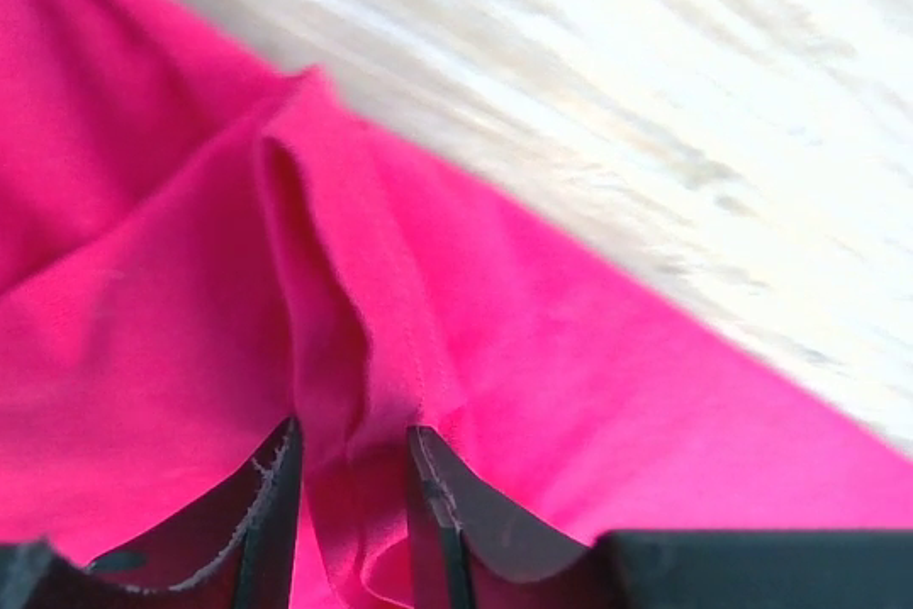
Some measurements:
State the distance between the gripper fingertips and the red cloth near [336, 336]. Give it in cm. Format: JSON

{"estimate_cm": 2.3}

